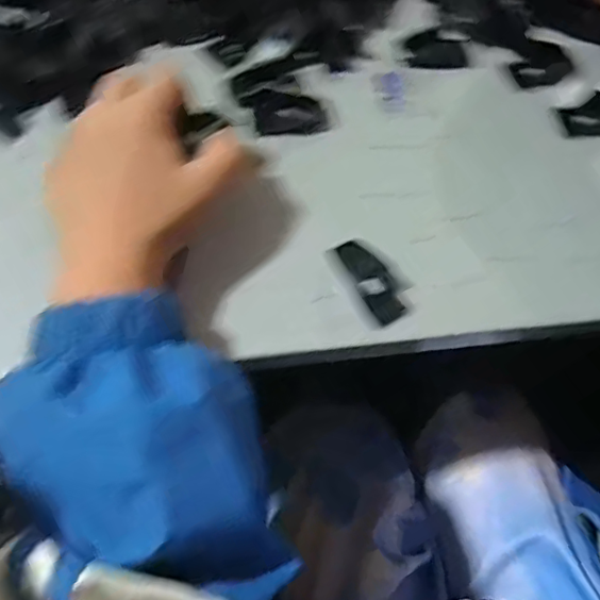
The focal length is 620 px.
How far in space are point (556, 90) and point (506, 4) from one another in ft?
0.19

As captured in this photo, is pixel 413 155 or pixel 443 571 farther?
pixel 443 571

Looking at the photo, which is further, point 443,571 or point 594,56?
point 443,571

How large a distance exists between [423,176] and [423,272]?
0.05m

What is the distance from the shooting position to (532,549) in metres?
0.37

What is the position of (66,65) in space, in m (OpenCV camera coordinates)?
(-0.118, -0.118, 0.311)

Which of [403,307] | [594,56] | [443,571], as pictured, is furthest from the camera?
[443,571]

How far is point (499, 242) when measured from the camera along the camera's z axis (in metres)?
0.30

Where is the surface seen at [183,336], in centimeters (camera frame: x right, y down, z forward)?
(-4.4, 1.4, 23.2)

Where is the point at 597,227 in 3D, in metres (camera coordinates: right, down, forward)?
(0.145, -0.036, 0.302)

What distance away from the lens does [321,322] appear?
272mm

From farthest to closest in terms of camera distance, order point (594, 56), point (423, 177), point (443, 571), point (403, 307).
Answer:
point (443, 571), point (594, 56), point (423, 177), point (403, 307)

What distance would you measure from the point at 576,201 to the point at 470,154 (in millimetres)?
57

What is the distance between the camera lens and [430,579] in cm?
38.6

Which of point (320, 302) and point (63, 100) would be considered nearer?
point (320, 302)

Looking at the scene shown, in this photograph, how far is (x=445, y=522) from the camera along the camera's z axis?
1.359 ft

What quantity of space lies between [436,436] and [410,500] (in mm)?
53

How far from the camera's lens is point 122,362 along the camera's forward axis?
8.24 inches

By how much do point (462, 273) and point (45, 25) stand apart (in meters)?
0.24

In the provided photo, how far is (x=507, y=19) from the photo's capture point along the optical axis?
13.55 inches

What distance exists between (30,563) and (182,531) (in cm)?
4.6

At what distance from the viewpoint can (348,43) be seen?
33.8 centimetres

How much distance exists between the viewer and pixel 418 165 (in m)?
0.31
